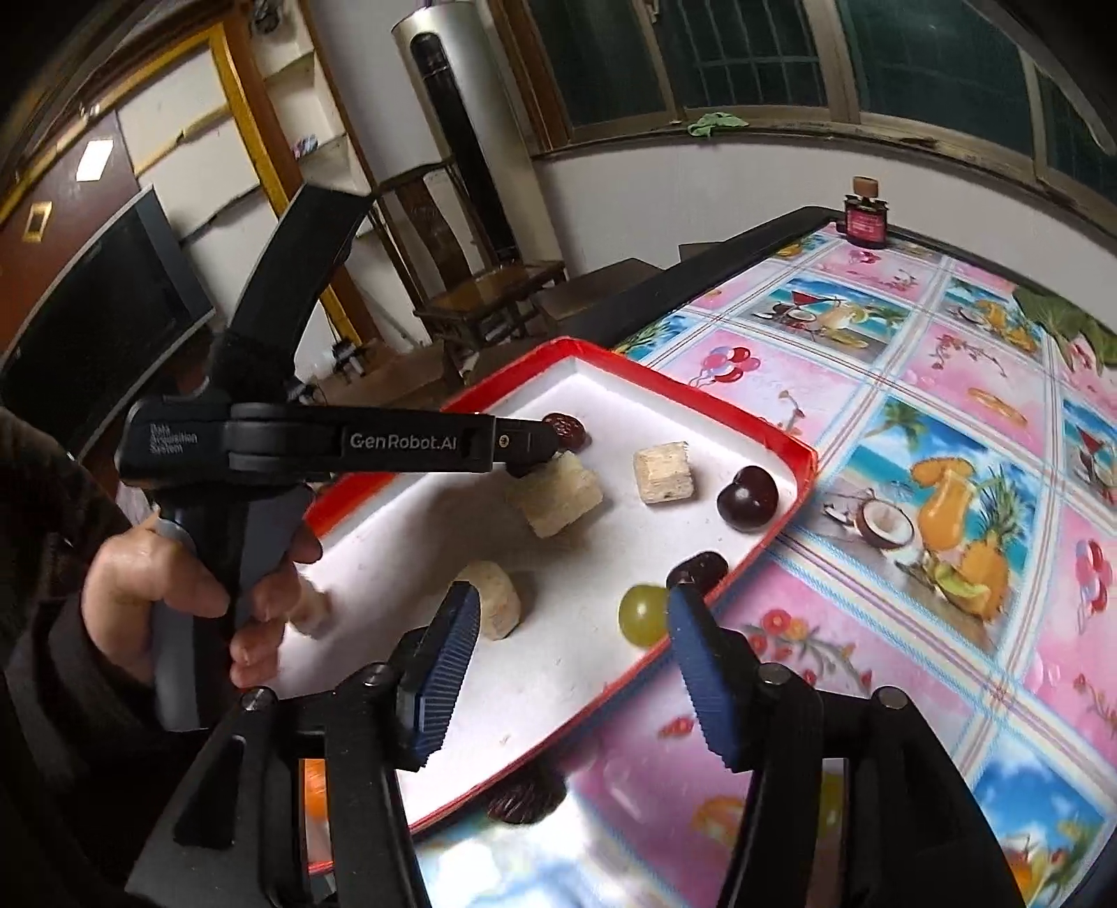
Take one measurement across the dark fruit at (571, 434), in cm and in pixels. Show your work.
True size ≈ 2.6 cm
Edges: (554, 412), (581, 447)
Apparent size = √((581 − 554)² + (447 − 412)²) = 44 px
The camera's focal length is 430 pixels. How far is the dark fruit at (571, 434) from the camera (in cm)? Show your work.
Distance from the camera = focal length × true size ÷ apparent size = 430 × 2.6 ÷ 44 = 25.4 cm
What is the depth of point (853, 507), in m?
0.180
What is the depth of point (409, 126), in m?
1.256
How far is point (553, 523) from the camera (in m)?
0.198
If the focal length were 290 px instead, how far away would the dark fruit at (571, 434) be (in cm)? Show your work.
Distance from the camera = focal length × true size ÷ apparent size = 290 × 2.6 ÷ 44 = 17.1 cm
